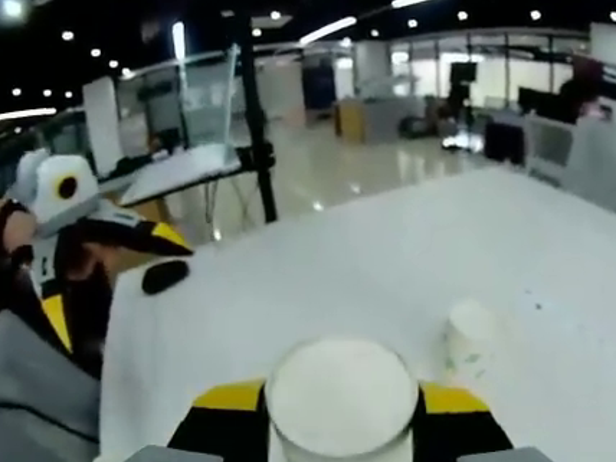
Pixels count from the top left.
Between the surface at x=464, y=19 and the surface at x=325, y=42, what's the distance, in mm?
My estimate is 2649 millimeters.
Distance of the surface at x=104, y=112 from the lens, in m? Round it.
4.90 meters from the camera.
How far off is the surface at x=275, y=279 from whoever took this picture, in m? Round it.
0.49 meters from the camera.
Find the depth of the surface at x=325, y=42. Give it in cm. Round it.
Maybe 504 centimeters.
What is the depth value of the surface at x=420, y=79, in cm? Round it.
482 centimeters from the camera.
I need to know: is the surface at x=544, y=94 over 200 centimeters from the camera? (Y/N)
Y
